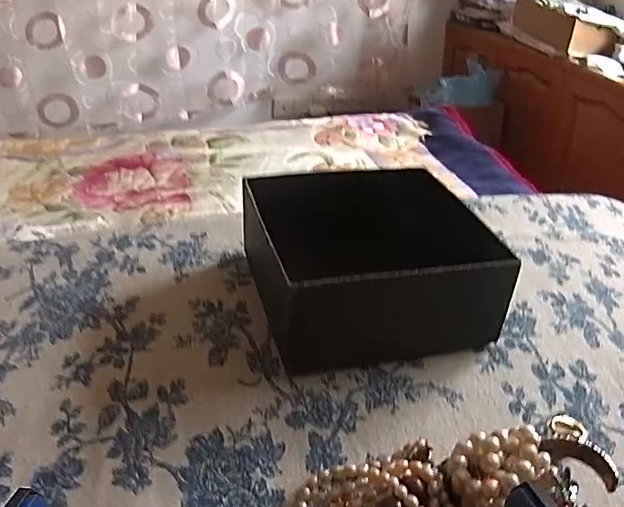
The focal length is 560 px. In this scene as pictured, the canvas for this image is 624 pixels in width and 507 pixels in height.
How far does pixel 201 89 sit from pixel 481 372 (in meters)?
2.001

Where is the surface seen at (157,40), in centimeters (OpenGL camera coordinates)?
(-56.5, 82.2, -193.3)

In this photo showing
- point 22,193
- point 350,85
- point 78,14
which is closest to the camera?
point 22,193

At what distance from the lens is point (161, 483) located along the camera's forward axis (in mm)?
217

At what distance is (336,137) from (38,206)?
2.464ft

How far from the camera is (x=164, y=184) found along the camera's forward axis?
1.166 meters

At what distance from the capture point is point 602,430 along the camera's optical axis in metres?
0.254

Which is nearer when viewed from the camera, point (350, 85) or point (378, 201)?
point (378, 201)

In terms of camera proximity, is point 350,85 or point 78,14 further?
point 350,85

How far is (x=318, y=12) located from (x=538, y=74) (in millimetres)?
867

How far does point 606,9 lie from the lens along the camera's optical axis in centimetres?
183.1

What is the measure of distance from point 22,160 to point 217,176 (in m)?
0.511

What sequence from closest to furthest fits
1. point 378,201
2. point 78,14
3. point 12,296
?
point 12,296, point 378,201, point 78,14

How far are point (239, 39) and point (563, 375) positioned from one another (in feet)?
6.582

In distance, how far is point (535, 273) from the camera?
38.2 cm

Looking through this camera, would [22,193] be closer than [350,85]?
Yes

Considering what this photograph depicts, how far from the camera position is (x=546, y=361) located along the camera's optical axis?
299mm

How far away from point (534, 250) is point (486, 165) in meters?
0.970

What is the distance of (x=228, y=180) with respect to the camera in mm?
1190

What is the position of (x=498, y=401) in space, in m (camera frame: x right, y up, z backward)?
(0.098, -0.074, -0.271)

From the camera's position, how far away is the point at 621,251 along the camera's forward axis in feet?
1.391

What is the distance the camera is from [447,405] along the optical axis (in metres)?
0.266

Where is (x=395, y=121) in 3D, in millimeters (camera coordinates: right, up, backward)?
(241, 384, -1558)
